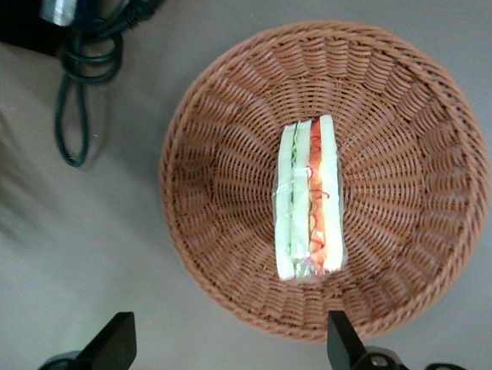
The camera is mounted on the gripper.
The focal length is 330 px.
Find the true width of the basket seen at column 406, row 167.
Close to 0.288m.
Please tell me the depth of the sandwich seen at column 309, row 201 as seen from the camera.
About 0.255m.
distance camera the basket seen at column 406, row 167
Roughly 0.311m.
